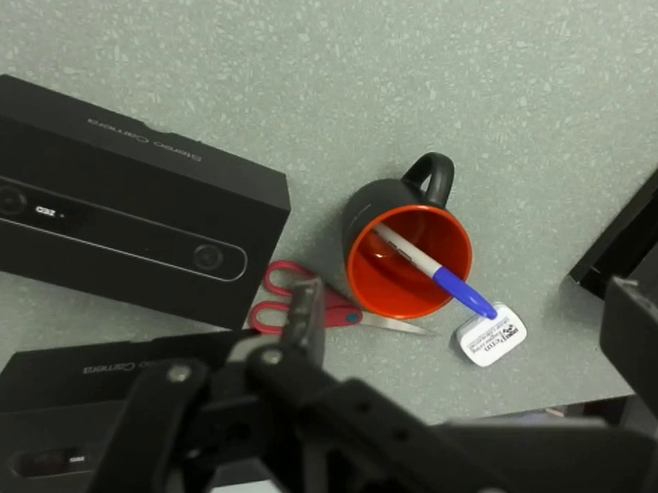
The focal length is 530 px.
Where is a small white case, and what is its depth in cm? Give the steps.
Position in the image: (486, 336)
Edges: (465, 352), (516, 316)
Size in pixels = sqrt((516 - 465)**2 + (352 - 316)**2) = 62 px
Physical size ~ 5.8 cm
Depth = focal length * physical size / size in pixels = 530 * 5.8 / 62 = 49.6 cm
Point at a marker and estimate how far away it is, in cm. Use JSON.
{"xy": [429, 266], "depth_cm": 37.4}
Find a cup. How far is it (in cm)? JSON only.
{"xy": [396, 293], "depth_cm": 40.1}
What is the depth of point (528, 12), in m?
0.390
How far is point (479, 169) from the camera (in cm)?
43.7
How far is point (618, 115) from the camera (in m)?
0.435
